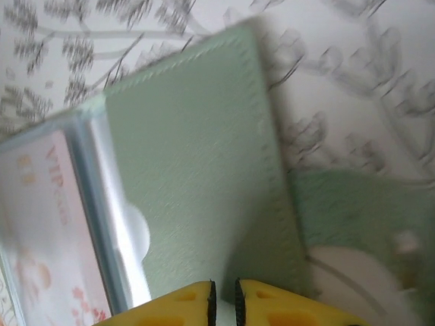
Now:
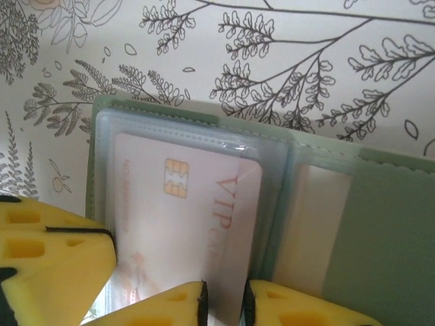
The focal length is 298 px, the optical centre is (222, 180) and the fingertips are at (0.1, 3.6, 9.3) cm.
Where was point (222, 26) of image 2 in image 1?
[64, 49]
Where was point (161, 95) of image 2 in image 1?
[34, 106]
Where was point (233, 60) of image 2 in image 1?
[74, 73]
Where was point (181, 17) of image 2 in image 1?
[39, 44]
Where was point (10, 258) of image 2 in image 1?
out of view
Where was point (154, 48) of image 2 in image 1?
[25, 70]
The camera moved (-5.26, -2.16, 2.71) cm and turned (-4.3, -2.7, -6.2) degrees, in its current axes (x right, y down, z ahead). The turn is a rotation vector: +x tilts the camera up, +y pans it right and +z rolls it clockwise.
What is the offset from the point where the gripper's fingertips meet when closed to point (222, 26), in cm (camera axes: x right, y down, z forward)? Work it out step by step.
Match in image 1: (64, 49)
Lens distortion: small
Corrected for the turn = (64, 49) rotated by (4.3, 2.7, 6.2) degrees = (92, 9)
Disparity in x = 92 - 222 = -130 px
Pixels from centre = 92 - 222 = -130 px
Depth = (focal length · move right - pixels from centre · move ahead) / disparity = (298 · (-5.26) - (-130) · 2.71) / (-130) = (-1567.48 - (-352.3)) / (-130) = -1215.18 / (-130) = 9.3 cm
Right of the camera = (x - centre x) · depth / focal length = (222 - 222) · 9.3 / 298 = 0.0 cm
Down from the camera = (y - centre y) · depth / focal length = (26 - 180) · 9.3 / 298 = -4.8 cm
Offset = (right, down, depth) - fingertips = (0.0, -4.8, 9.3) - (0.1, 3.6, 9.3) = (-0.1, -8.4, 0.0) cm
If I closed now, would that point be between the fingertips? no
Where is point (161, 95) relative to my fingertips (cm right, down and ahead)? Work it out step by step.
Match in image 1: (34, 106)
Lens distortion: small
Corrected for the turn = (34, 106) rotated by (4.3, 2.7, 6.2) degrees = (59, 65)
Disparity in x = 59 - 161 = -102 px
Pixels from centre = 59 - 222 = -163 px
Depth = (focal length · move right - pixels from centre · move ahead) / disparity = (298 · (-5.26) - (-163) · 2.71) / (-102) = (-1567.48 - (-441.73)) / (-102) = -1125.75 / (-102) = 11.0 cm
Right of the camera = (x - centre x) · depth / focal length = (161 - 222) · 11.0 / 298 = -2.3 cm
Down from the camera = (y - centre y) · depth / focal length = (95 - 180) · 11.0 / 298 = -3.1 cm
Offset = (right, down, depth) - fingertips = (-2.3, -3.1, 11.0) - (0.1, 3.6, 9.3) = (-2.4, -6.7, 1.7) cm
If I closed now, would that point be between the fingertips? no
